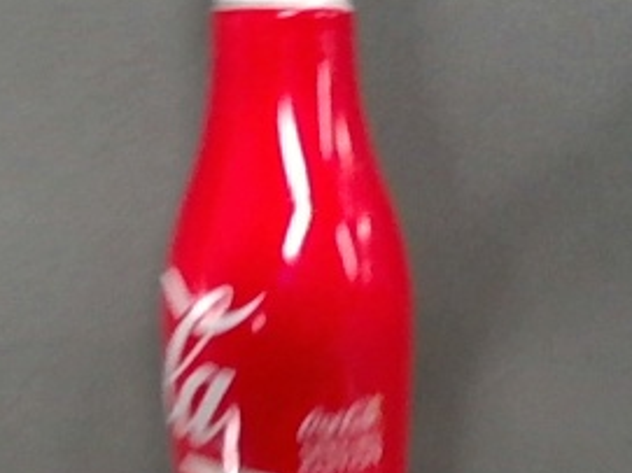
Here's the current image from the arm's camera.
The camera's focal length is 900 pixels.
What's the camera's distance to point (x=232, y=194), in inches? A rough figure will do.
6
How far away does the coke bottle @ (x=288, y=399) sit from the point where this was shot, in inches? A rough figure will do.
6
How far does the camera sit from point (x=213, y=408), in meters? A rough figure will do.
0.15
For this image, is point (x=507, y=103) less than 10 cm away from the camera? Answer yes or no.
No
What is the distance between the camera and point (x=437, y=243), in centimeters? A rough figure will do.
20
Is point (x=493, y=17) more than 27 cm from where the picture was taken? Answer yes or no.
No
